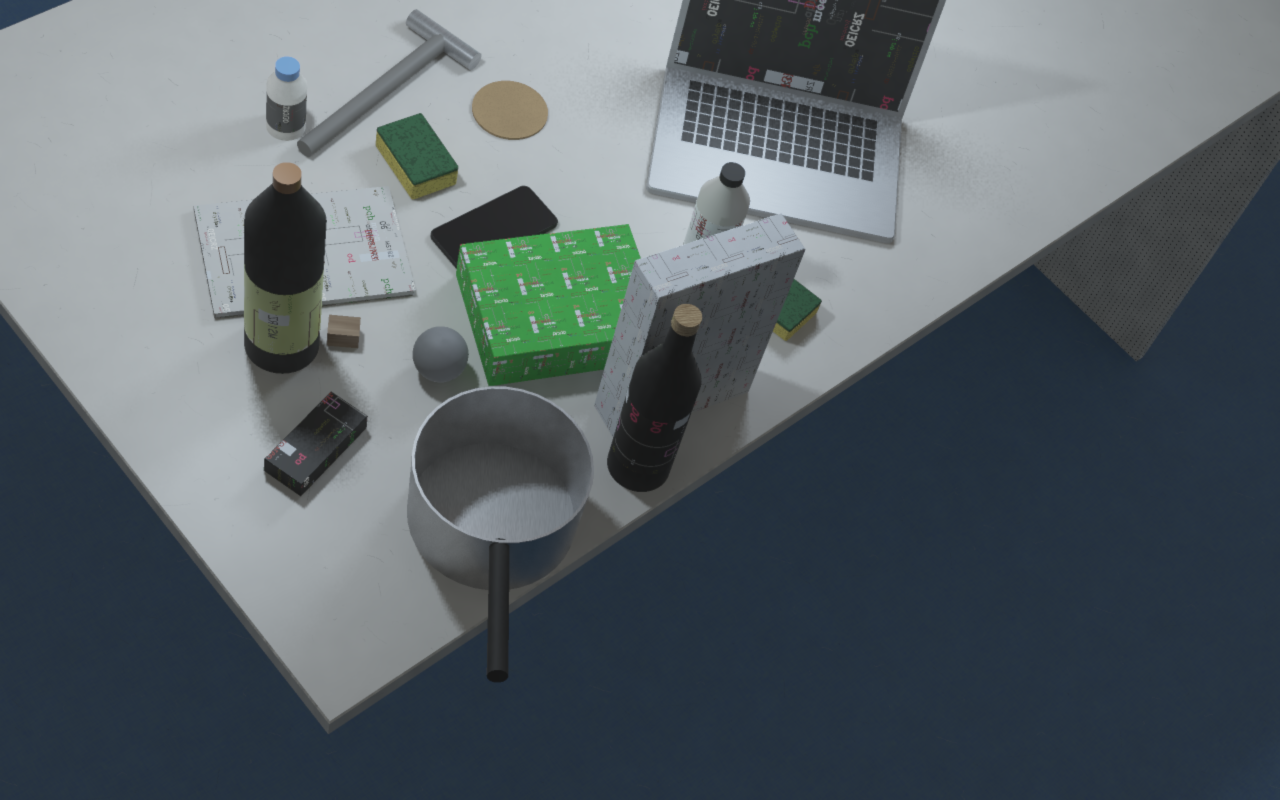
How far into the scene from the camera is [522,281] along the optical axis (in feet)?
7.440

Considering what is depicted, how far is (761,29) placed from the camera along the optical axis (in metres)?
2.519

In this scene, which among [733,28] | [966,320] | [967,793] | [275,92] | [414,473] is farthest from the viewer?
[966,320]

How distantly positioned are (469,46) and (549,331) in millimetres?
496

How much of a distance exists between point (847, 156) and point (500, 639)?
94.7cm

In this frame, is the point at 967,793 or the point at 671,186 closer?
the point at 671,186

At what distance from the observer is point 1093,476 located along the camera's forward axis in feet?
11.038

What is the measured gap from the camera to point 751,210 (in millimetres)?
2462

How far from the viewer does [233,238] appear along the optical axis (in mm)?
2292

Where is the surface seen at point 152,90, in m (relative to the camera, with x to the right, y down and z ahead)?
(-0.623, -0.395, 2.411)

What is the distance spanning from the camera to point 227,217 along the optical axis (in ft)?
7.570

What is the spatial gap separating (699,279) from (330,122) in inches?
24.83

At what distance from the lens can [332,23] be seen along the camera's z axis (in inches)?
99.55

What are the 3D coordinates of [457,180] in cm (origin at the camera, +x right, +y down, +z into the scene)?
(-23.4, -28.1, 241.7)

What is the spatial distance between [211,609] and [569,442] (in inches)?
40.28

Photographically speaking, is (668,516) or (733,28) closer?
(733,28)

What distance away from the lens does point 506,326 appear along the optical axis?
222.7cm
